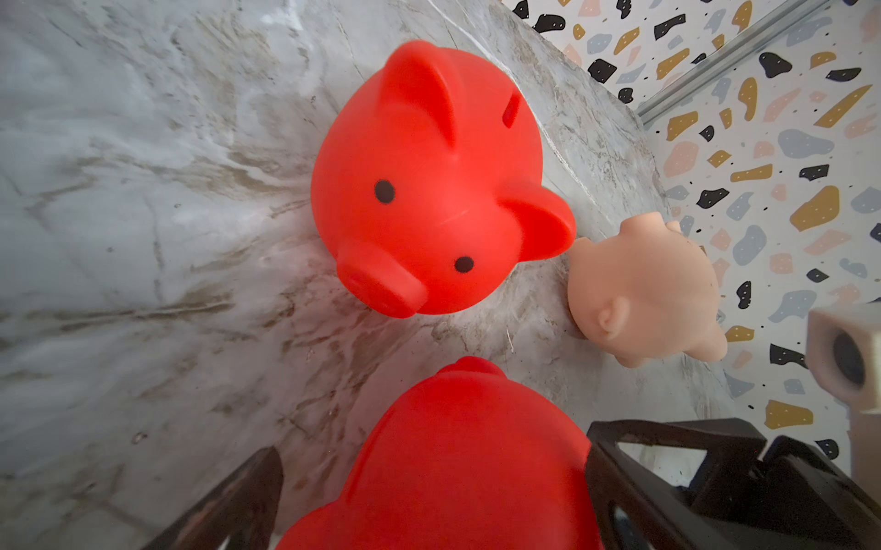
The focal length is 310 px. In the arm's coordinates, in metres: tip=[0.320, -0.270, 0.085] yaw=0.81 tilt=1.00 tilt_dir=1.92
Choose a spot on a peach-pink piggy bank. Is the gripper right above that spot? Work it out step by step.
Peach-pink piggy bank: pixel (644, 287)
Where the gripper would land: (435, 460)
Gap right in the picture ≈ 0.176 m
Gap up in the picture ≈ 0.092 m
Picture right, in the arm's axes = (cos(yaw), sin(yaw)) = (cos(0.81), sin(0.81)) = (0.689, 0.724)
Picture up, in the arm's axes = (-sin(yaw), cos(yaw)) = (-0.724, 0.689)
Move = gap right * picture right + gap up * picture up = 0.176 * (0.689, 0.724) + 0.092 * (-0.724, 0.689) = (0.055, 0.191) m
New position = tip + move = (0.320, -0.270) + (0.055, 0.191) = (0.375, -0.079) m
Length of the move = sqrt(0.055^2 + 0.191^2) = 0.199 m
Lined up (within 0.02 m)? 0.199 >= 0.02, so no
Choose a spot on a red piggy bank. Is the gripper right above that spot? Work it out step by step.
Red piggy bank: pixel (432, 205)
Where the gripper would land: (435, 460)
Gap right in the picture ≈ -0.013 m
Gap up in the picture ≈ 0.073 m
Picture right, in the arm's axes = (cos(yaw), sin(yaw)) = (cos(0.81), sin(0.81)) = (0.689, 0.724)
Picture up, in the arm's axes = (-sin(yaw), cos(yaw)) = (-0.724, 0.689)
Move = gap right * picture right + gap up * picture up = -0.013 * (0.689, 0.724) + 0.073 * (-0.724, 0.689) = (-0.062, 0.041) m
New position = tip + move = (0.320, -0.270) + (-0.062, 0.041) = (0.258, -0.229) m
Length of the move = sqrt((-0.062)^2 + 0.041^2) = 0.074 m
Lined up (within 0.02 m)? 0.074 >= 0.02, so no
